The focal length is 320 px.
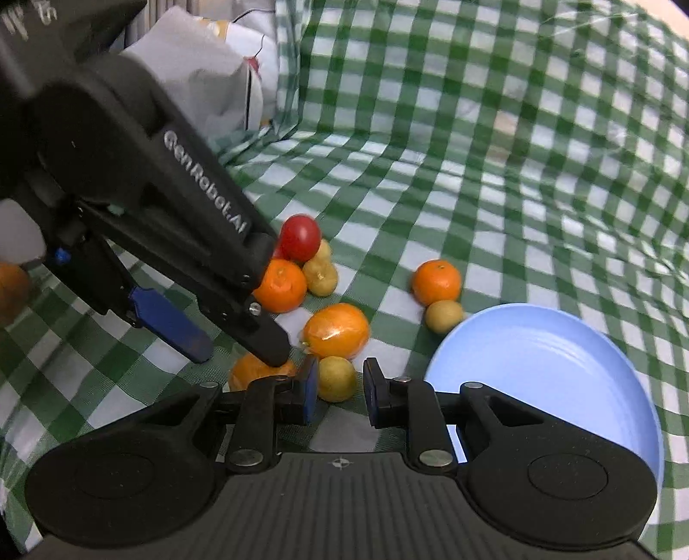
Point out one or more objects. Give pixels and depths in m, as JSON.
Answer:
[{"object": "grey bag", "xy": [203, 73], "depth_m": 0.305}, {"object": "small yellow-green fruit", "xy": [337, 378], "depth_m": 0.171}, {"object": "light blue plate", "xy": [547, 371], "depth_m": 0.198}]

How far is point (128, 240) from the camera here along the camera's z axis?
0.084 meters

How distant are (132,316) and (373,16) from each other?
0.519 m

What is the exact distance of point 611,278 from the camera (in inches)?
11.30

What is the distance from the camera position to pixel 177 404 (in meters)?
0.077

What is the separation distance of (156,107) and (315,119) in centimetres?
49.2

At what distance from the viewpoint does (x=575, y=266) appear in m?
0.296

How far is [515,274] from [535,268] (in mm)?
33

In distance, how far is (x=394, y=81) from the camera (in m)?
0.419

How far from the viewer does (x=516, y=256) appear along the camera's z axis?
29.5 cm

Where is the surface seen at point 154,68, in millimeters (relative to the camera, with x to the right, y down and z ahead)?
(-213, -251, 255)

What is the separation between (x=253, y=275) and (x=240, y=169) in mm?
308

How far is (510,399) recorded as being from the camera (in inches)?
3.13

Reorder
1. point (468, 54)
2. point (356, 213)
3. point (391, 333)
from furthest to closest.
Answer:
point (468, 54) → point (356, 213) → point (391, 333)

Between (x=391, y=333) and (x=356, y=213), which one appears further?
(x=356, y=213)

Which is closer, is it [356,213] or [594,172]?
[356,213]

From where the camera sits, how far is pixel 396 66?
403 millimetres

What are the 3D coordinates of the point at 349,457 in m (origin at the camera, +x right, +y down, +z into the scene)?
(0.002, 0.034, 0.058)
